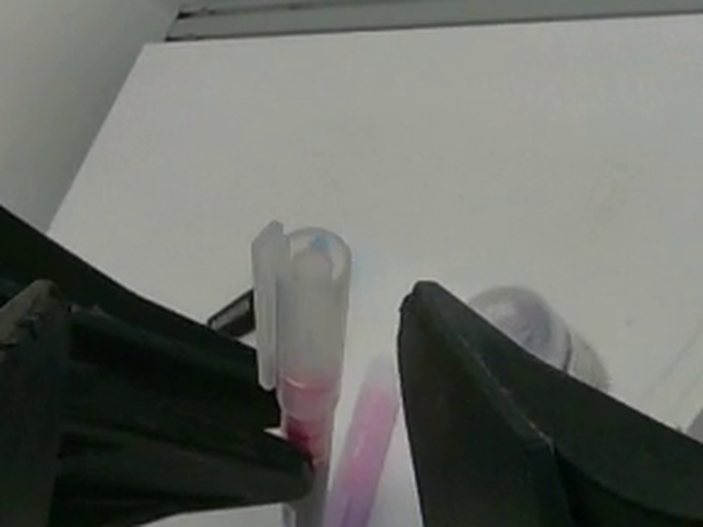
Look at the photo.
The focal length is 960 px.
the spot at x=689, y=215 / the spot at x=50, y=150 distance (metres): 0.64
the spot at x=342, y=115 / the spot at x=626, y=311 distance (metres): 0.26
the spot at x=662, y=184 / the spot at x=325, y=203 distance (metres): 0.22
